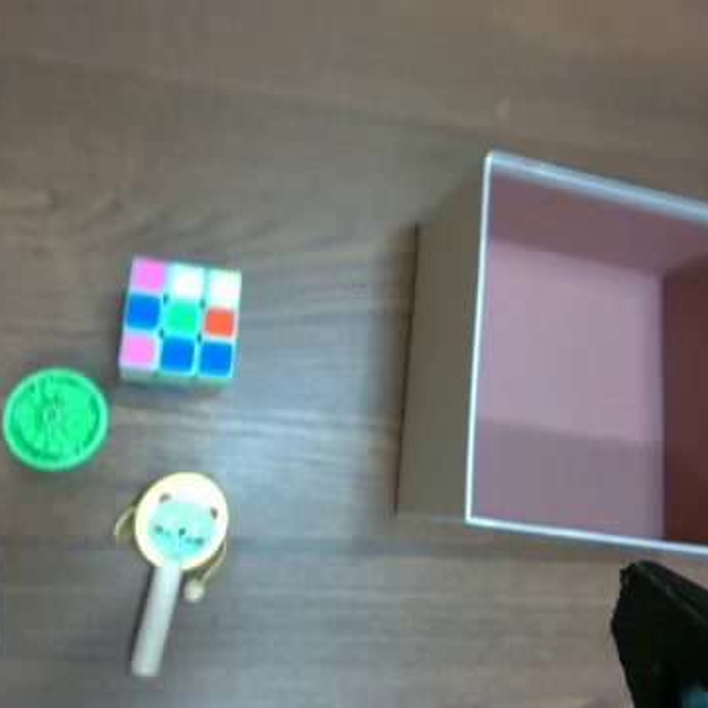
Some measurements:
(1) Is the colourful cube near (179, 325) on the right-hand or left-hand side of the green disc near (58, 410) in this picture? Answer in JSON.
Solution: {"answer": "right"}
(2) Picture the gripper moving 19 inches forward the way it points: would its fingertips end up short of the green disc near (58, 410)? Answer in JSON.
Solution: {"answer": false}
